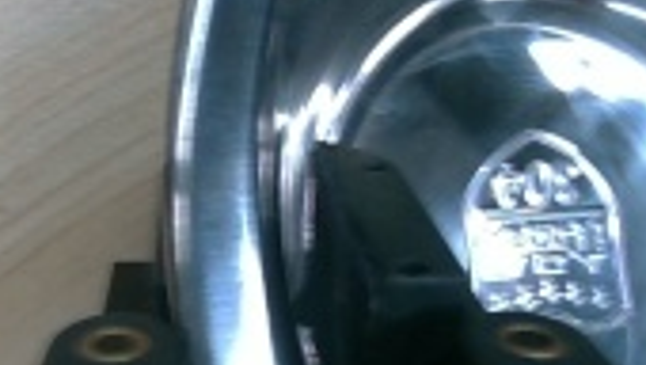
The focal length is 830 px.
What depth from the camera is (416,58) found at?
0.111 meters

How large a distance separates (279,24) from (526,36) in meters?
0.044

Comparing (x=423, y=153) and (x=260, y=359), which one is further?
(x=423, y=153)

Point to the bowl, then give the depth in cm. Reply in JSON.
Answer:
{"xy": [632, 77], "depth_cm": 12.2}

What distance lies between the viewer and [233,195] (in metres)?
0.081

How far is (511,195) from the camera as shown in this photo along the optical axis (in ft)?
0.373

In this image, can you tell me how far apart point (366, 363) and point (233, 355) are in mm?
13

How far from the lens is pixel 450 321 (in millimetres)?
78

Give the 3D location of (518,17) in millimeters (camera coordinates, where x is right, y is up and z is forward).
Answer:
(26, 22, 117)

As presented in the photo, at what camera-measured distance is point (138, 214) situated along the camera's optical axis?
0.109 metres

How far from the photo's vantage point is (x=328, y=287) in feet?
0.287

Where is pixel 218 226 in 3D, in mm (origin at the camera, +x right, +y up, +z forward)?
(-10, -4, 80)

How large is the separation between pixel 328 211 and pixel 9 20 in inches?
2.01

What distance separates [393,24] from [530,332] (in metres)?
0.047

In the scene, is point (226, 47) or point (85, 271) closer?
point (226, 47)

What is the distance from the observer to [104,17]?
0.366ft

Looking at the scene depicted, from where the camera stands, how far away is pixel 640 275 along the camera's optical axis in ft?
0.383
